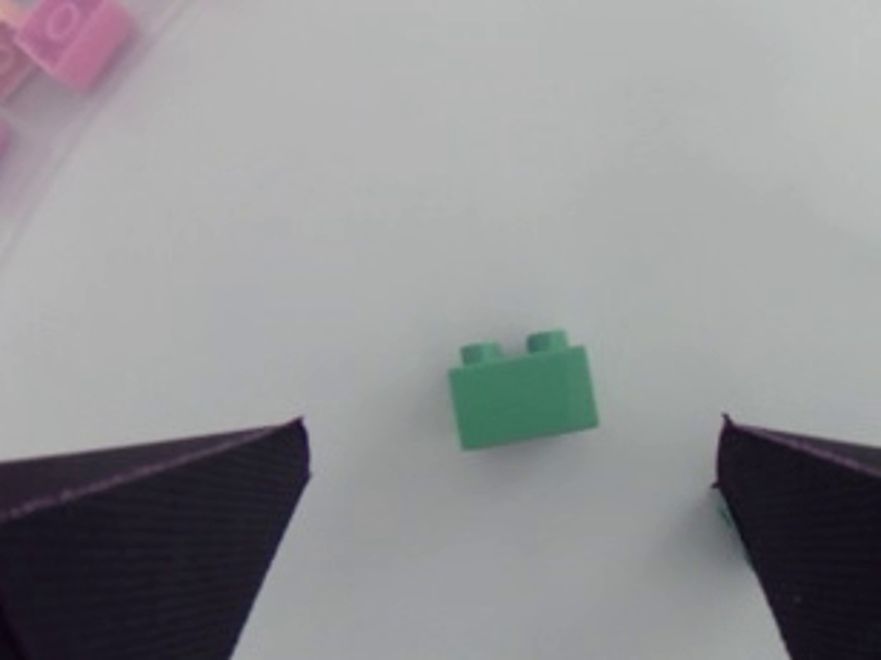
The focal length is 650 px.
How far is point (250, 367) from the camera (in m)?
0.174
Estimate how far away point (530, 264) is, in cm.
17.7
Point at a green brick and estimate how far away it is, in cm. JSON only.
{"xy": [522, 395], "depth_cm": 14.3}
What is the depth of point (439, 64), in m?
0.185
